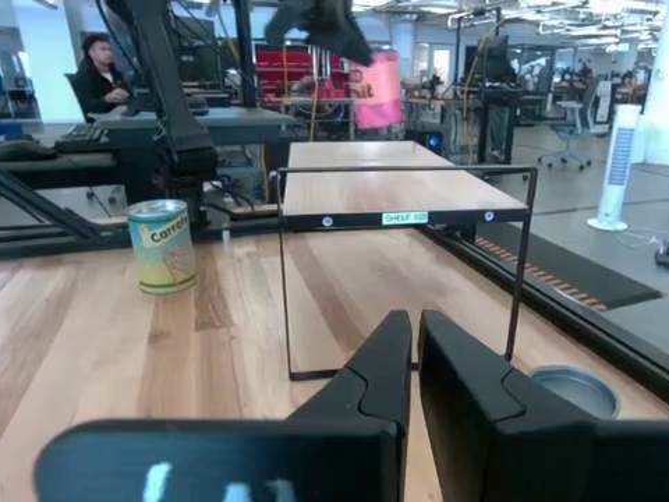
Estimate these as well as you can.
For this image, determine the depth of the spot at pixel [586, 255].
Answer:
About 259.7 cm
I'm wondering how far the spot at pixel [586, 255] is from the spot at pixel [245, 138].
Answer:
About 219.3 cm
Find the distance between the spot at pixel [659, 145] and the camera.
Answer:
About 405.2 cm
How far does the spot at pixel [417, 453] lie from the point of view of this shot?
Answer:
About 30.8 cm
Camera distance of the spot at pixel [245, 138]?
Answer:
About 132.8 cm
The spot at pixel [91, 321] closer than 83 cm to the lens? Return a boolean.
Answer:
True
